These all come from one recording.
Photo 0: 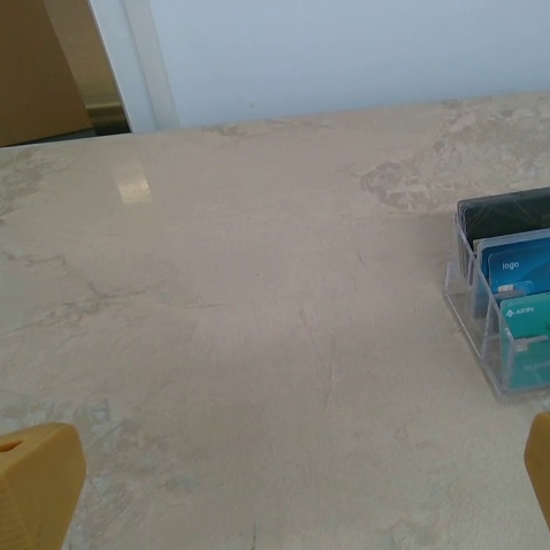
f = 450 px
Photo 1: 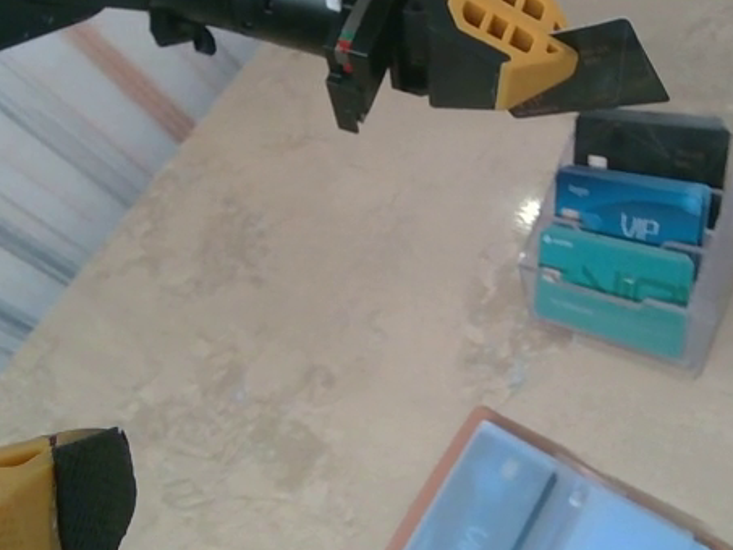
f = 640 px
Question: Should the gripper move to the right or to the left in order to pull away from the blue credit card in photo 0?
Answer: Left.

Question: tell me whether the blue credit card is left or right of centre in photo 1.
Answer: Right.

